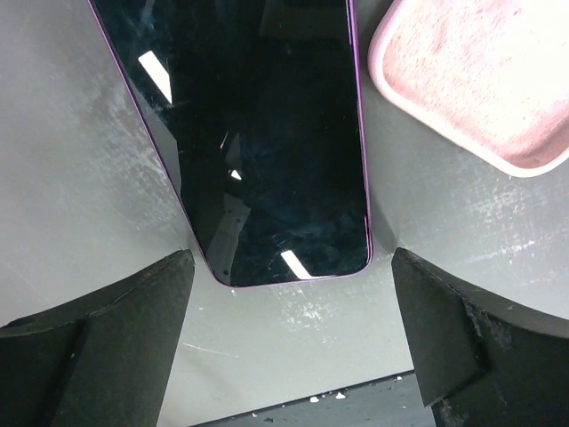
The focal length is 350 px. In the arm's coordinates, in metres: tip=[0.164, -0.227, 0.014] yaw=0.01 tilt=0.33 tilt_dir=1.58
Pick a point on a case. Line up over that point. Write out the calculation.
Case: at (481, 80)
Going straight down, the gripper lands at: (291, 258)
Offset right in the picture ≈ 0.061 m
Offset up in the picture ≈ 0.072 m
Picture right, in the arm's axes = (cos(yaw), sin(yaw)) = (cos(0.01), sin(0.01)) = (1.000, 0.010)
Picture up, in the arm's axes = (-sin(yaw), cos(yaw)) = (-0.010, 1.000)
Move = offset right × picture right + offset up × picture up = 0.061 × (1.000, 0.010) + 0.072 × (-0.010, 1.000) = (0.060, 0.073) m
Target = tip + move = (0.164, -0.227) + (0.060, 0.073) = (0.224, -0.154) m
Length of the move = √(0.060² + 0.073²) = 0.094 m
Lined up before moving (within 0.02 m)? 0.094 ≥ 0.02, so no
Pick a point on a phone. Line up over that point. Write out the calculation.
Phone: at (258, 133)
Going straight down, the gripper lands at: (291, 258)
Offset right in the picture ≈ -0.010 m
Offset up in the picture ≈ 0.056 m
Picture right, in the arm's axes = (cos(yaw), sin(yaw)) = (cos(0.01), sin(0.01)) = (1.000, 0.010)
Picture up, in the arm's axes = (-sin(yaw), cos(yaw)) = (-0.010, 1.000)
Move = offset right × picture right + offset up × picture up = -0.010 × (1.000, 0.010) + 0.056 × (-0.010, 1.000) = (-0.011, 0.056) m
Target = tip + move = (0.164, -0.227) + (-0.011, 0.056) = (0.153, -0.171) m
Length of the move = √((-0.011)² + 0.056²) = 0.057 m
Lined up before moving (within 0.02 m)? 0.057 ≥ 0.02, so no
